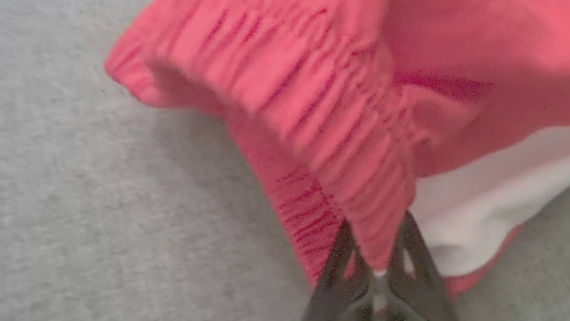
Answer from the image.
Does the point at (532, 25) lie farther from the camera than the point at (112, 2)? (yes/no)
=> no
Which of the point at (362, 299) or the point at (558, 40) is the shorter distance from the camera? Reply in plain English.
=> The point at (362, 299), I think.
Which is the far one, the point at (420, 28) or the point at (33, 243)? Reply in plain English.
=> It would be the point at (33, 243).
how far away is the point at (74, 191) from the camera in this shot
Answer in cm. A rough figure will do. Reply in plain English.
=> Close to 14 centimeters.
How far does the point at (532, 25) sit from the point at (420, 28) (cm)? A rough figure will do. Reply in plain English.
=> Just about 3 centimeters.
